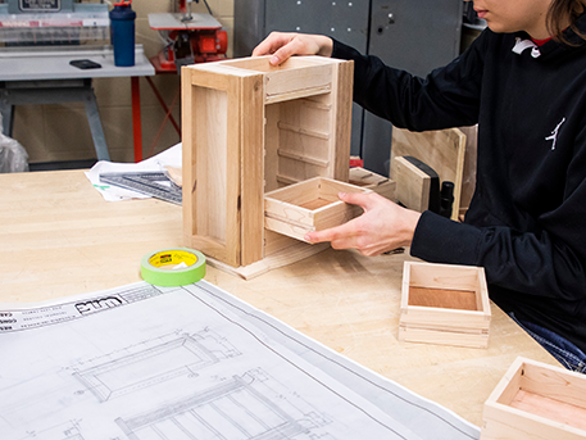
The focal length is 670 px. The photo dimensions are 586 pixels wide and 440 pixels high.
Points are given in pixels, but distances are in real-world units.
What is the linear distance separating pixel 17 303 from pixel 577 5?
3.27 feet

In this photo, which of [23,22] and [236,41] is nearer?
[23,22]

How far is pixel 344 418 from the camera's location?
2.57 ft

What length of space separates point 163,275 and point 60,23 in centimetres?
206

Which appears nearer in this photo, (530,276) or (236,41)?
(530,276)

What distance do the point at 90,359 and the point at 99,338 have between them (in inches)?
2.1

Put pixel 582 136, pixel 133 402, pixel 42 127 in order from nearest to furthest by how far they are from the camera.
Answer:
pixel 133 402
pixel 582 136
pixel 42 127

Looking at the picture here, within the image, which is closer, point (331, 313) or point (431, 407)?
point (431, 407)

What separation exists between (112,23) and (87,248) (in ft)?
5.68

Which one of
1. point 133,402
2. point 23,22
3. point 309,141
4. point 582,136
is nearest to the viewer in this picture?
point 133,402

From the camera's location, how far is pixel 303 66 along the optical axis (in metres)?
1.26

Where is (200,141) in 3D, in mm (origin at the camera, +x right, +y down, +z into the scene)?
(-159, -137, 1165)

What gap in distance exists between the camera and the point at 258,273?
115 cm

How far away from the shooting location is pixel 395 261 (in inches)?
48.3

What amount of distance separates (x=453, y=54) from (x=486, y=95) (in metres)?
1.85

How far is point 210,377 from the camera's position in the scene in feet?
2.81

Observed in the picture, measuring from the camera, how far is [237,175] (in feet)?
3.64

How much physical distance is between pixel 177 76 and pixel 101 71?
0.85 m

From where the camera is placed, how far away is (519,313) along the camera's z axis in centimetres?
116

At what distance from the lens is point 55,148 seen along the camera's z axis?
3573 mm

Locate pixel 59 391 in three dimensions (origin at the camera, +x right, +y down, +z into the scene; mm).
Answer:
(-279, 204, 830)

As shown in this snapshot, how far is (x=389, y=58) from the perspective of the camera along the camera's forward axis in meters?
2.99

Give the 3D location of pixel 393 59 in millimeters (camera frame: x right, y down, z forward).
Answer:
(454, -727, 2992)
